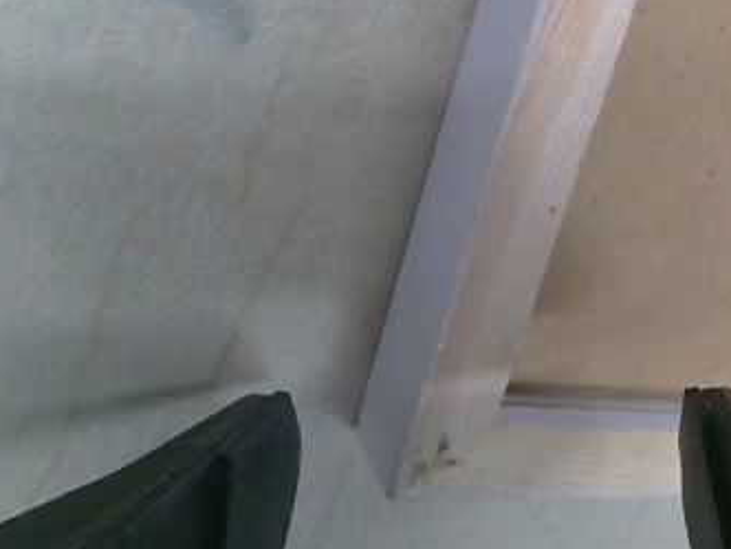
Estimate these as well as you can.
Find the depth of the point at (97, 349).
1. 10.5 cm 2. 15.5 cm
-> 2.
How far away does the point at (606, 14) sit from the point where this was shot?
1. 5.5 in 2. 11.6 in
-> 1.
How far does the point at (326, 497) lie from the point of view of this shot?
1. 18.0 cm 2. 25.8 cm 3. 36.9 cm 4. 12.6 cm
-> 1.
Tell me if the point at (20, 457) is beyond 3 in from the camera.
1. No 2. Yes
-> 2.
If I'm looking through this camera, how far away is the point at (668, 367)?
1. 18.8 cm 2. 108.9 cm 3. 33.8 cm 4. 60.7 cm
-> 1.
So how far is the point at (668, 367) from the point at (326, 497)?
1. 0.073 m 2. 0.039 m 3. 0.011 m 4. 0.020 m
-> 1.
